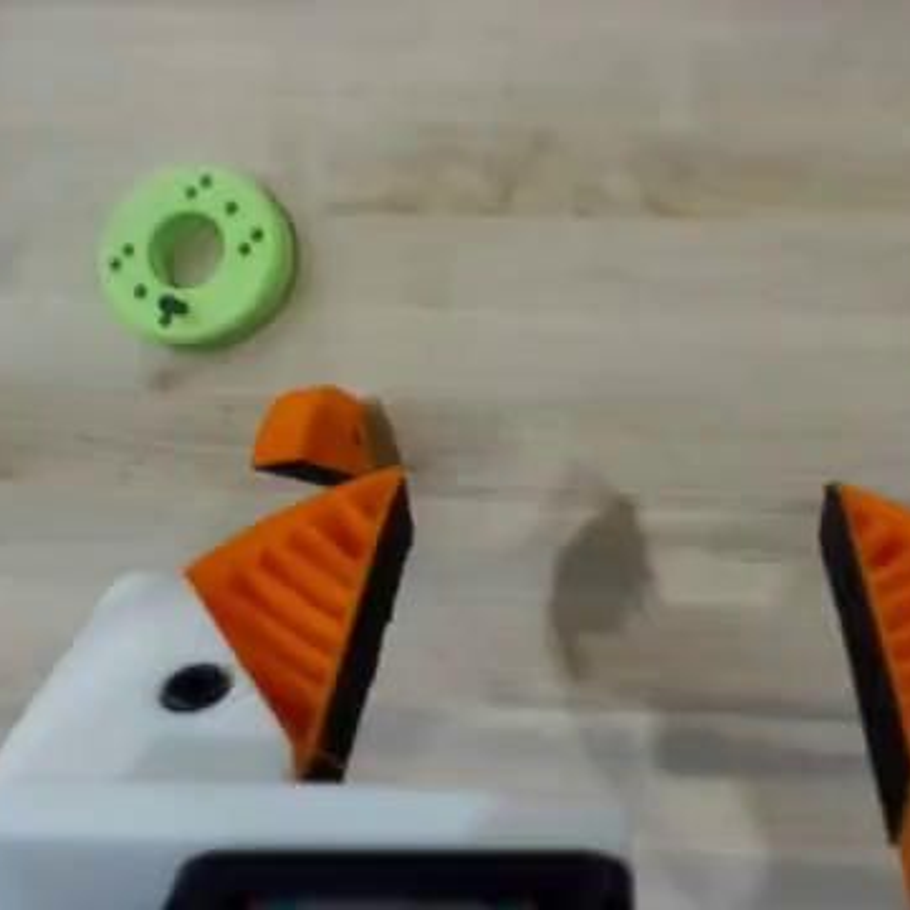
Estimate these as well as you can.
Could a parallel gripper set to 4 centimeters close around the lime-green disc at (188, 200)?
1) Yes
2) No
2
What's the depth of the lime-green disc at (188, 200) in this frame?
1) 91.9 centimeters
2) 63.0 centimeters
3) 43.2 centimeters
3
